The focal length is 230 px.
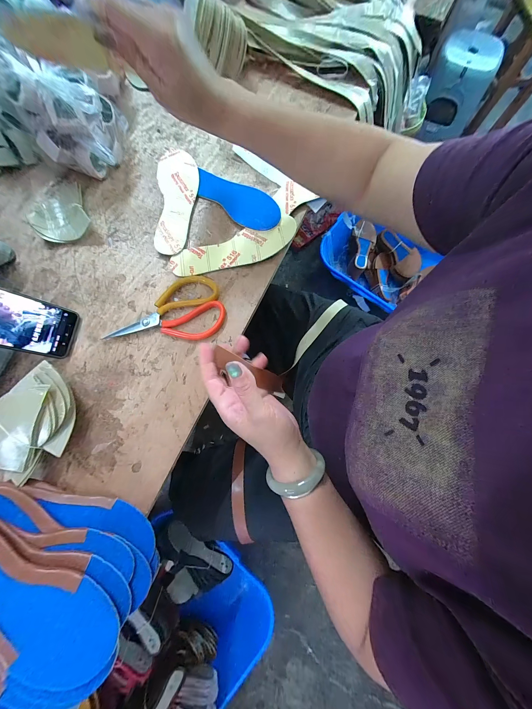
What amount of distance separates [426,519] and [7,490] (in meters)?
0.439

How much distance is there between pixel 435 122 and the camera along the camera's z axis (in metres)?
1.086

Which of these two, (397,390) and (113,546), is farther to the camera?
(113,546)

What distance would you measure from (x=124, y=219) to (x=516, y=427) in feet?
1.889

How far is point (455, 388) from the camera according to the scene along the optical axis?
0.566 ft

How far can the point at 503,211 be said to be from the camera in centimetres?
18.0

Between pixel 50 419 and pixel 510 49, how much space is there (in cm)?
222.4

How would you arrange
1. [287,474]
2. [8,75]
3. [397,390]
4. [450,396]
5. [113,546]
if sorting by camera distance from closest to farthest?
[450,396], [397,390], [287,474], [113,546], [8,75]

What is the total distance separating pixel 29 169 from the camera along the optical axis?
1.521ft

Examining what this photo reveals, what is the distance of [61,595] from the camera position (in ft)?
0.765

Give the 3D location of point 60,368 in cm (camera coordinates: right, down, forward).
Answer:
(-32.3, 2.2, 36.9)

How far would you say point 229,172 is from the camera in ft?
1.471

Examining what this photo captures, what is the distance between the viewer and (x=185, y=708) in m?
0.668

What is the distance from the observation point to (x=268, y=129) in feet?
0.927

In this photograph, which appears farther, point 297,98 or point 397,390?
point 297,98

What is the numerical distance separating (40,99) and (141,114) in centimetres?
19.5

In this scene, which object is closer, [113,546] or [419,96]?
[113,546]

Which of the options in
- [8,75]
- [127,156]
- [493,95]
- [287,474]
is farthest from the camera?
[493,95]

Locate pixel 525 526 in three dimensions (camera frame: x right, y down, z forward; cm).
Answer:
(13.5, 8.9, 12.1)

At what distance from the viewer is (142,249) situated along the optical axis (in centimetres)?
41.5

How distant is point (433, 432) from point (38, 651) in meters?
0.395

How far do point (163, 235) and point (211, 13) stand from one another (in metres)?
0.396

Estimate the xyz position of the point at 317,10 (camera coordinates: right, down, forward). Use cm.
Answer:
(10.8, -72.4, 49.3)
